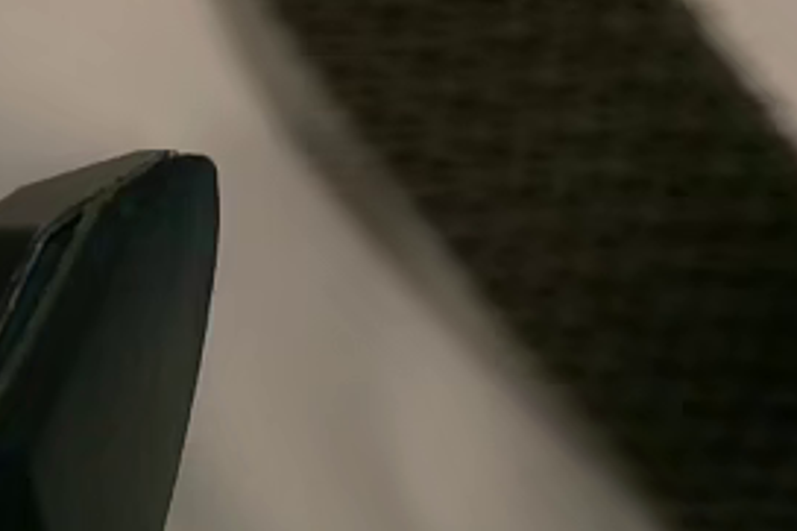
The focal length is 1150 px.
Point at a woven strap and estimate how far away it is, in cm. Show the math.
Position in the image: (505, 45)
Edge pixels: (434, 227), (693, 21)
Span in the image = √((693 - 434)² + (227 - 21)²) = 331 px
Physical span ≈ 3.0 cm
Depth = focal length × physical span / span in the image = 1150 × 3.0 / 331 = 10.4 cm
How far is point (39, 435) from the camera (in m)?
0.060
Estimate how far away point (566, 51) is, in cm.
10.6
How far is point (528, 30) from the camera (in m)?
0.106
